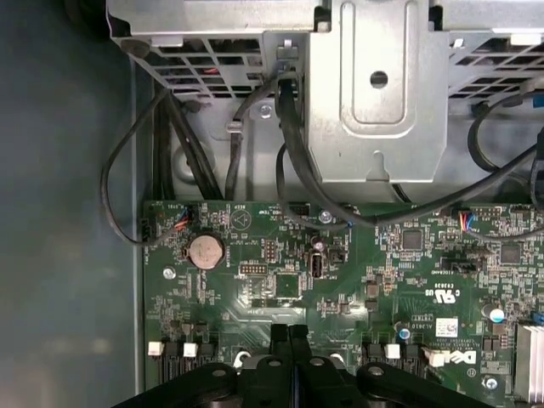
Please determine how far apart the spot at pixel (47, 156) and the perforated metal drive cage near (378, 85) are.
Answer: 123mm.
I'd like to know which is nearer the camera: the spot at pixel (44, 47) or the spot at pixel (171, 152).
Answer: The spot at pixel (44, 47).
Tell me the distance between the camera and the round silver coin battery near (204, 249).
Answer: 199mm.
